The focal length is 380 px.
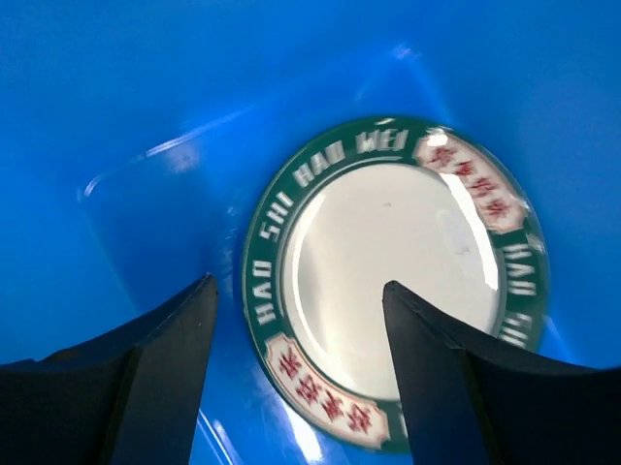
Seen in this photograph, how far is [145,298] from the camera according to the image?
190 millimetres

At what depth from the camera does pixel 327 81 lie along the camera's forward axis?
0.742ft

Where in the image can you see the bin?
[146, 97]

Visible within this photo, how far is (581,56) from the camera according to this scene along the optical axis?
0.17 meters

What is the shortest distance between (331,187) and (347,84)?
68mm

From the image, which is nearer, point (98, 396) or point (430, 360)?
point (98, 396)

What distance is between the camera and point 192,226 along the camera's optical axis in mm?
200

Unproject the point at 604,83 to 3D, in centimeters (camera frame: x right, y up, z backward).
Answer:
(13.3, 6.8, -17.2)

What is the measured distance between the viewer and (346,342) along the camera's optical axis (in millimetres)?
203

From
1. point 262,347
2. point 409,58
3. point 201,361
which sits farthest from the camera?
point 409,58

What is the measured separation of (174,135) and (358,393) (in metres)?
0.17

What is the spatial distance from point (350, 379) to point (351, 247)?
70mm

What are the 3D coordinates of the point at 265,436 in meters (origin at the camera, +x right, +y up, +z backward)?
(-0.026, -0.108, -0.200)

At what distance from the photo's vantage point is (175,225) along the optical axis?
19.7 centimetres

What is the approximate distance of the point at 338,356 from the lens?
0.20 m

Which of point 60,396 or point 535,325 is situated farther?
point 535,325

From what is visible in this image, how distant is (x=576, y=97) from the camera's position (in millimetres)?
183

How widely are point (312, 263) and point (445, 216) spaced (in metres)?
0.09
